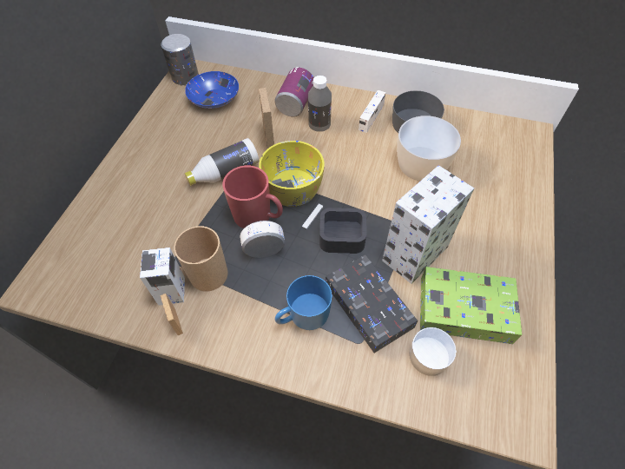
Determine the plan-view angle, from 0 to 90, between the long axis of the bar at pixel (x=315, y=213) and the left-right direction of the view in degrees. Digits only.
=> 59
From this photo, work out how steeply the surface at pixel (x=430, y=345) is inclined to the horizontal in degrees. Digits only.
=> 0
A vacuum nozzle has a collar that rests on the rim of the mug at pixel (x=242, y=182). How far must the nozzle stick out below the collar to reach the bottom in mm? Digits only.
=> 100
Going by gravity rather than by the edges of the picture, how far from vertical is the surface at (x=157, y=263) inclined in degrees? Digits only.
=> 90
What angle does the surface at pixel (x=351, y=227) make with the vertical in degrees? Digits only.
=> 90
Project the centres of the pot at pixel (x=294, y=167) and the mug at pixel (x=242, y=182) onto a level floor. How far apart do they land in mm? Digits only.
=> 115
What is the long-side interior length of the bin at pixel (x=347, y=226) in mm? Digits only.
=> 77
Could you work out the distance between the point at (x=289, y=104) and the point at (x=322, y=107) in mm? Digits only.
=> 101
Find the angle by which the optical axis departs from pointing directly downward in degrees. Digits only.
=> 34
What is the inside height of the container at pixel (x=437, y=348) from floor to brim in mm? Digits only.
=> 39
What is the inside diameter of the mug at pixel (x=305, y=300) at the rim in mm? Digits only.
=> 77
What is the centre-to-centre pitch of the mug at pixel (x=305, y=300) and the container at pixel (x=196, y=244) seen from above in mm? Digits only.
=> 216
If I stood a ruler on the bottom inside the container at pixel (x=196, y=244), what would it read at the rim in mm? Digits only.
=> 105
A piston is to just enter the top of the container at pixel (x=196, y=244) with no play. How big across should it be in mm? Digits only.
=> 76
